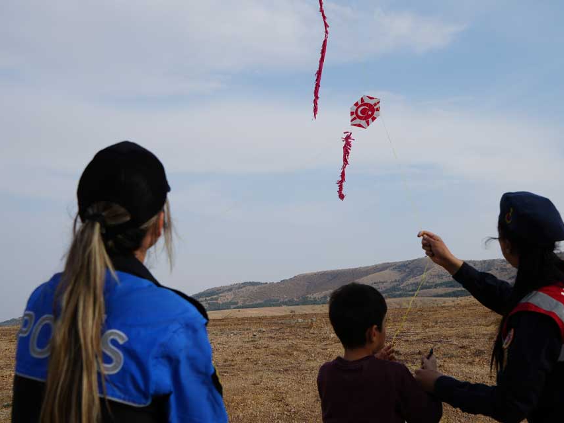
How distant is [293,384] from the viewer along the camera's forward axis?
773 cm

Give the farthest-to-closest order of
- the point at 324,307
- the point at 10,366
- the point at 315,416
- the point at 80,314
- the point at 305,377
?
the point at 324,307
the point at 10,366
the point at 305,377
the point at 315,416
the point at 80,314

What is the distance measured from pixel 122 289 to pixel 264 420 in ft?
16.6

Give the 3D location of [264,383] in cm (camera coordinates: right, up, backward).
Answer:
(-23, -232, -795)

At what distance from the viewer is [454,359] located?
28.8 ft

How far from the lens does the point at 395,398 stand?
8.09ft

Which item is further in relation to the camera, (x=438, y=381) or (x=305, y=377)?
(x=305, y=377)

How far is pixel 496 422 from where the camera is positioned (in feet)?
17.6

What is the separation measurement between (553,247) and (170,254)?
1.44 m

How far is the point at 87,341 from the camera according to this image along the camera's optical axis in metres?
1.44

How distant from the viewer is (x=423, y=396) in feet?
8.14

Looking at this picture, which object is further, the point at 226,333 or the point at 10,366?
the point at 226,333

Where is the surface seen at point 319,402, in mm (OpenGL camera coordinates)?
(425, -2171, -6647)

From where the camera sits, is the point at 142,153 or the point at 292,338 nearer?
the point at 142,153

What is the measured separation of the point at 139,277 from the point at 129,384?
0.28 meters

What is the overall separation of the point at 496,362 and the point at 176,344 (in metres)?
1.37

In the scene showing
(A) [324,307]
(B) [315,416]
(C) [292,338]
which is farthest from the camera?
(A) [324,307]

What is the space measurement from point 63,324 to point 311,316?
61.1 feet

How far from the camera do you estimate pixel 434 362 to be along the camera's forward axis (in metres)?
2.46

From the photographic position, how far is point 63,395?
1.49 metres

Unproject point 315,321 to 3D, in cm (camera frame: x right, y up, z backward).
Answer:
(97, -312, -1655)

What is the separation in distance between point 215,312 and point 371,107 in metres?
23.0

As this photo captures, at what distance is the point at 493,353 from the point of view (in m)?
2.28
